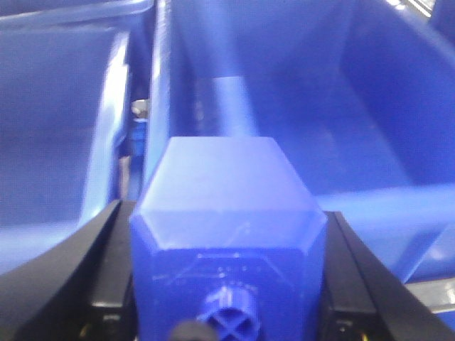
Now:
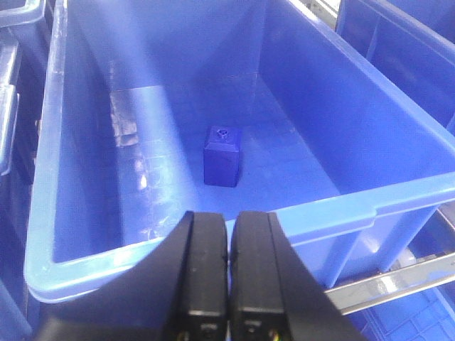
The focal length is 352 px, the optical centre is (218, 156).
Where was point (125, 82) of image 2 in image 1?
[209, 72]
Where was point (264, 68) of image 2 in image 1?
[345, 64]
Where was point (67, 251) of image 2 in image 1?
hidden
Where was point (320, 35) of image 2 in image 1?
[412, 32]
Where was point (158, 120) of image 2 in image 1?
[238, 108]
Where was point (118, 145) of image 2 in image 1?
[201, 129]
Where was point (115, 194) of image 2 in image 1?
hidden
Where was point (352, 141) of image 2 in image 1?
[437, 140]
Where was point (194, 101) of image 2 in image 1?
[272, 92]
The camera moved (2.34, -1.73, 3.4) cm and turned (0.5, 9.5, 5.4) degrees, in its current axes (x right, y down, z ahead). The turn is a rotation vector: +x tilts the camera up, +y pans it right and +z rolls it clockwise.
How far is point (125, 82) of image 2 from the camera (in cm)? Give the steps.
Same point in image 1: (209, 72)
Lens distortion: small
Corrected for the turn = (209, 72) rotated by (-0.5, -9.5, -5.4) degrees = (142, 78)
Shift in x = 142 - 125 = 17 px
Pixels from centre = 142 - 218 = -76 px
Depth = (focal length * move right - pixels from centre * move ahead) / shift = (352 * 2.34 - (-76) * 3.4) / 17 = (823.68 - (-258.4)) / 17 = 1082.08 / 17 = 63.7 cm
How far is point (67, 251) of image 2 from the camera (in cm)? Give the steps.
Same point in image 1: hidden, so can't triangulate
Depth ~ 25.4 cm
